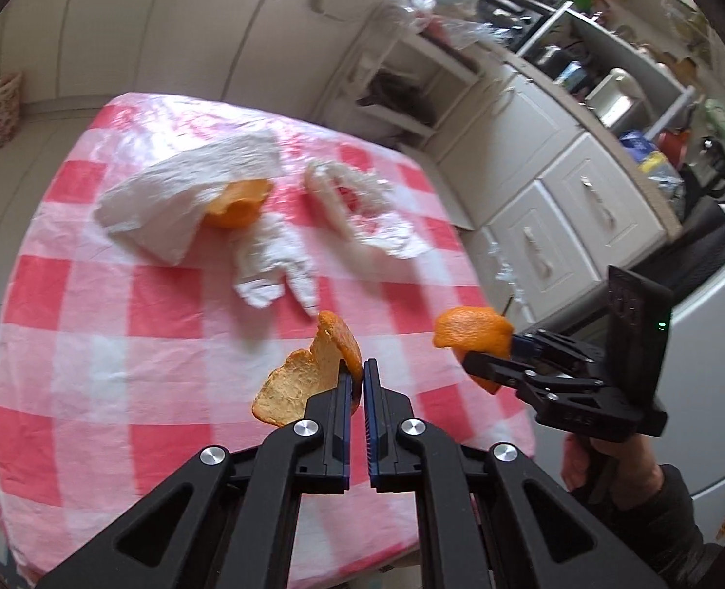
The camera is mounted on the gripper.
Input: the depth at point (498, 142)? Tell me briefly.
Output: About 31.2 in from the camera.
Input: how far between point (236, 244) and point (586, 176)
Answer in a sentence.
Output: I get 31.7 in.
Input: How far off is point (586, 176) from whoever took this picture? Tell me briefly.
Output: 22.3 in.
